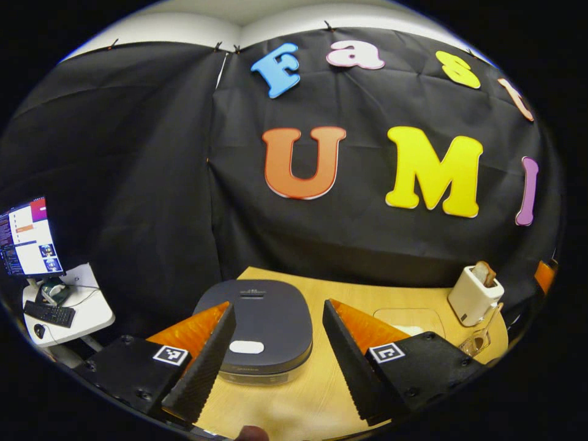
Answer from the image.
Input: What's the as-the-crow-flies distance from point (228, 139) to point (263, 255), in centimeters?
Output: 60.1 centimeters
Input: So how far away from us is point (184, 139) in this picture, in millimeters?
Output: Depth: 686 millimeters.
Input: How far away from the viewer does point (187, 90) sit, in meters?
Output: Point (187, 90) sits about 0.604 meters away.
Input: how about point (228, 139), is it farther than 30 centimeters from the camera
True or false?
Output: True
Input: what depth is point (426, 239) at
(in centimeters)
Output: 54.1 centimeters.
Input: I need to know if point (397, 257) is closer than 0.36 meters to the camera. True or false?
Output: False
